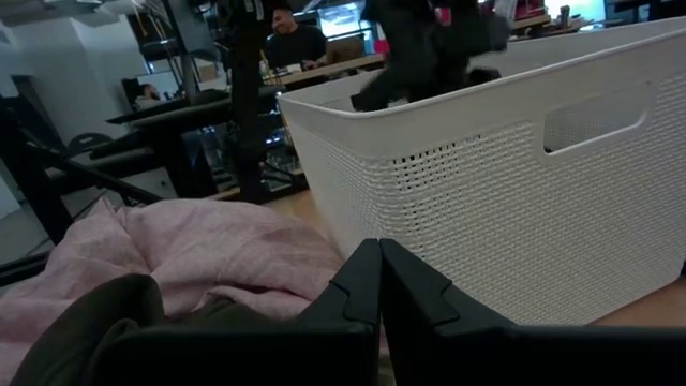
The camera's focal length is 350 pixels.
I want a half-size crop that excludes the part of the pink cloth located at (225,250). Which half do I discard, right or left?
left
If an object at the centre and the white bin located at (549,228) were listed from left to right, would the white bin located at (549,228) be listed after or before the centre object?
after
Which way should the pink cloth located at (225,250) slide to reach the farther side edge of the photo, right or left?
right
